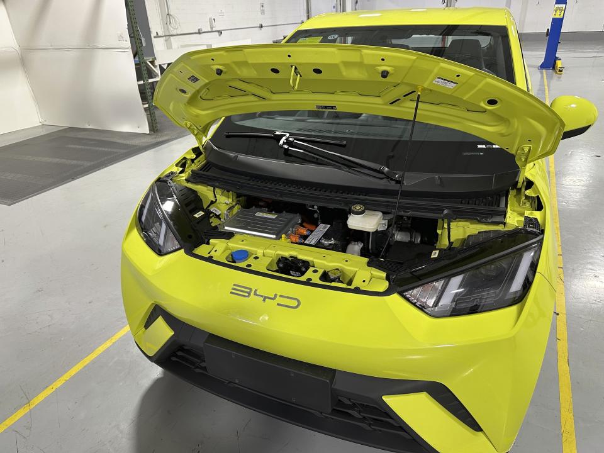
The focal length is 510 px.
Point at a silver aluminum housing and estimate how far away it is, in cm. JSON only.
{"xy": [261, 223], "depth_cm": 194.8}
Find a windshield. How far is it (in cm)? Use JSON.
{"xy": [369, 143], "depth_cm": 202.7}
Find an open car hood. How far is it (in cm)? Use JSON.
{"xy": [355, 90], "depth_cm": 170.6}
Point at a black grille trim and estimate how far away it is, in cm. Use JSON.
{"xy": [350, 197], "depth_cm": 185.6}
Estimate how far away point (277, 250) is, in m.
1.782
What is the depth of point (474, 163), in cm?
186.4
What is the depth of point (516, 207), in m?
1.783
